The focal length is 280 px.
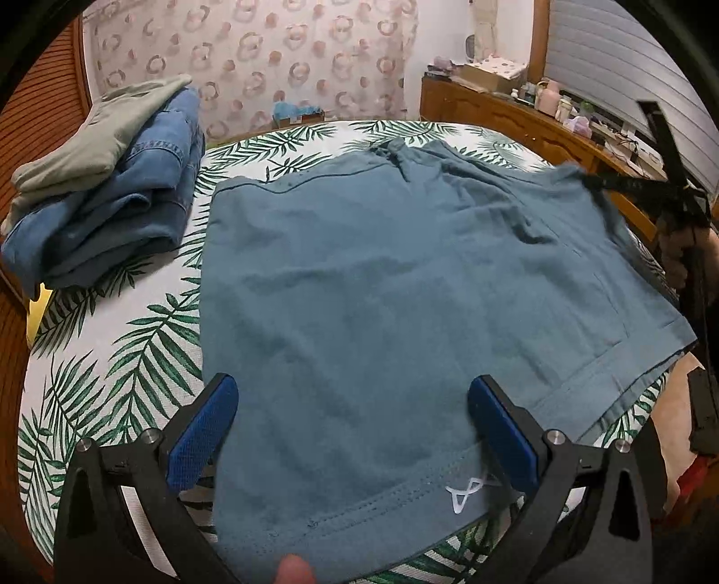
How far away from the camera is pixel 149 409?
0.10m

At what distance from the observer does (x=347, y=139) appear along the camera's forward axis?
31.6cm

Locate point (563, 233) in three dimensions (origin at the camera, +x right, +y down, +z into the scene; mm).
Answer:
(191, -62, 192)

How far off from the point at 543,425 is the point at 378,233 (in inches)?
5.73

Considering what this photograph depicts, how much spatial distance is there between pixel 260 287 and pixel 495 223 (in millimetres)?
176

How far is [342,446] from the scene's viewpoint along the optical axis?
9.6 cm

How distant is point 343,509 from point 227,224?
185mm

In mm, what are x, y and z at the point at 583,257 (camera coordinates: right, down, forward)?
(196, -39, 174)

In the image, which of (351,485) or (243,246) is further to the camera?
(243,246)

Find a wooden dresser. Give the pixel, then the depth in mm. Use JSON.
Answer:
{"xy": [516, 121], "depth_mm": 1139}

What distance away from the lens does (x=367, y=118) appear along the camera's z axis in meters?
1.81

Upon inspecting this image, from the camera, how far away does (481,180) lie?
238 millimetres

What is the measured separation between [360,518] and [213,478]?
0.199ft

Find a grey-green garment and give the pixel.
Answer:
(82, 155)

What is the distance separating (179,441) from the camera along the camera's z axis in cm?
6.4

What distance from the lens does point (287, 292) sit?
141 mm

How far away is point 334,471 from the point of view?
0.295ft

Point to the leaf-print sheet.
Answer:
[112,359]

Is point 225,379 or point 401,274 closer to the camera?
point 225,379
